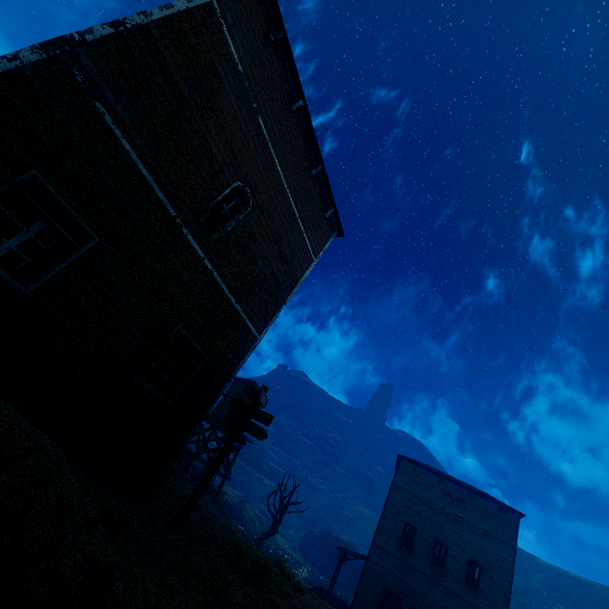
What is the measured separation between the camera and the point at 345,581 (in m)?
40.7

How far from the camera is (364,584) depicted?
65.0 ft

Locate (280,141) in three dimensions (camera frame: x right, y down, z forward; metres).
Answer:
(-0.76, -5.15, 9.70)

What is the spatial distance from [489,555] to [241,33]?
95.3ft

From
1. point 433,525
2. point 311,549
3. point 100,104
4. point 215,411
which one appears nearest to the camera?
point 100,104

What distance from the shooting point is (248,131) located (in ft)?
28.2

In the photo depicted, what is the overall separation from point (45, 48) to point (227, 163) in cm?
388

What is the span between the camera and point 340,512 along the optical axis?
7639cm

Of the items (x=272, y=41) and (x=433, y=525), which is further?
(x=433, y=525)

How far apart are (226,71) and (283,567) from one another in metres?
13.6

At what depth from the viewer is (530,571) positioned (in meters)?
61.8

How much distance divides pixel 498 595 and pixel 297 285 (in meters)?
22.8

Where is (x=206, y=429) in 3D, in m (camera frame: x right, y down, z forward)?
(-5.86, 7.41, 18.39)

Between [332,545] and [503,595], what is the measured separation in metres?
33.3

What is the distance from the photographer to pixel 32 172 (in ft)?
16.5

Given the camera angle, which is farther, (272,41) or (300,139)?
(300,139)

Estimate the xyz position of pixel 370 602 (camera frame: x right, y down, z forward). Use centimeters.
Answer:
(409, 1857, 1922)

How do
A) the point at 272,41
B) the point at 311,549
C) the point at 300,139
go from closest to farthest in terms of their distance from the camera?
the point at 272,41, the point at 300,139, the point at 311,549

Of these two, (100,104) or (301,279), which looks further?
(301,279)

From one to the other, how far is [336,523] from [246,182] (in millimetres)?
84246

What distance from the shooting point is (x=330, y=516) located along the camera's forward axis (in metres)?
73.7

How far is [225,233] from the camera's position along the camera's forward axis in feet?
27.5

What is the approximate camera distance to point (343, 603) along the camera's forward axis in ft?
71.2
